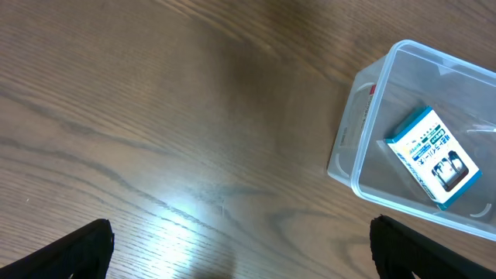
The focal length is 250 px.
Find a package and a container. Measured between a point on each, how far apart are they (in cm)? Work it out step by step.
Package: pixel (424, 144), depth ≈ 35.1 cm
Container: pixel (419, 77), depth ≈ 34.9 cm
Gap in the image plane ≈ 9.4 cm
Depth gap = 35.1 − 34.9 = 0.2 cm
Distance = √(gap in the image plane² + depth gap²) = √(9.4² + 0.2²) = 9.4 cm
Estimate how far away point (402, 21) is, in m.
0.386
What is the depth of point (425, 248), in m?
0.068
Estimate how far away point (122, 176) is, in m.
0.336
